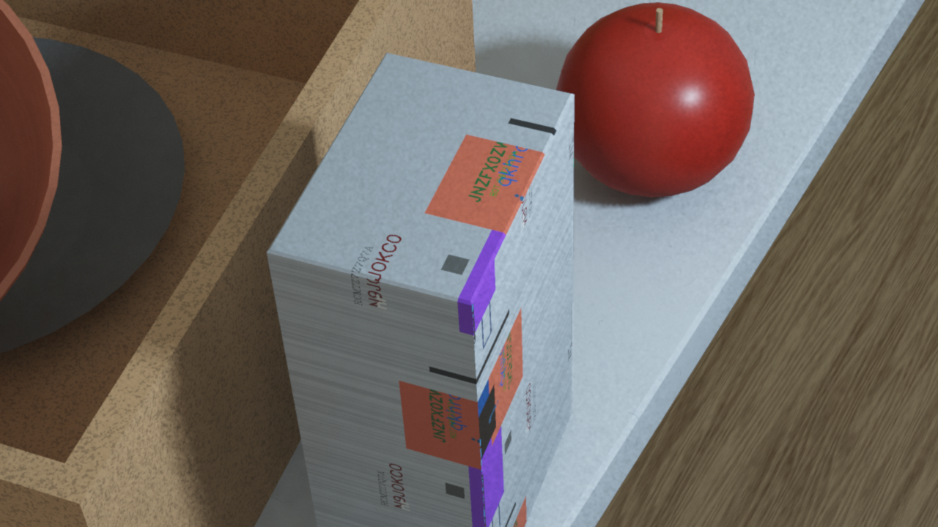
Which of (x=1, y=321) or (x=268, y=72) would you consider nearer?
(x=1, y=321)

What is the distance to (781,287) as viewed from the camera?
1.920 m

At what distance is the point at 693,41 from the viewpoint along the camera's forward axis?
2.209 feet

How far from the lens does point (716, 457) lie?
5.818 feet

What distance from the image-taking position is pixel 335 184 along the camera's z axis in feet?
1.654

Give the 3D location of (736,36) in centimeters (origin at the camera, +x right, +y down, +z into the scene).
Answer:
(11.9, -10.1, 78.1)

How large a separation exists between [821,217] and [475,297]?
5.136 feet

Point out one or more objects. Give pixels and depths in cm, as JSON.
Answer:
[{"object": "box", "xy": [432, 300], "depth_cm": 47.7}]

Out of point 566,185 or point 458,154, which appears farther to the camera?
point 566,185

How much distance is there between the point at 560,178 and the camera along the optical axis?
53.7 cm

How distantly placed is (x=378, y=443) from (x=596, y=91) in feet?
0.643

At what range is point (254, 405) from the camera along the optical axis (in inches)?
23.20

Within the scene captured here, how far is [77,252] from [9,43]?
10.2 cm

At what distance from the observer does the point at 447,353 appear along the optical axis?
19.39 inches

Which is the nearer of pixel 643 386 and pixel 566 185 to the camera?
pixel 566 185

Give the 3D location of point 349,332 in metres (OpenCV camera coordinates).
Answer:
(-0.034, 0.020, 0.502)

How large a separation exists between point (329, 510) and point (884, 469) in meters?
1.269

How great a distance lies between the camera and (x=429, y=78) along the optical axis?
53.3 cm
